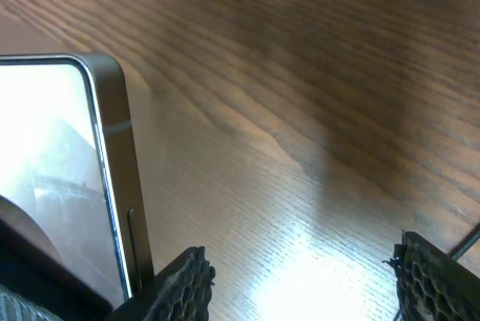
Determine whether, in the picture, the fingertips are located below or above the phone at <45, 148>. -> below
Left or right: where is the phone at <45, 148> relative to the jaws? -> left
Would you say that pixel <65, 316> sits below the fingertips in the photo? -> yes
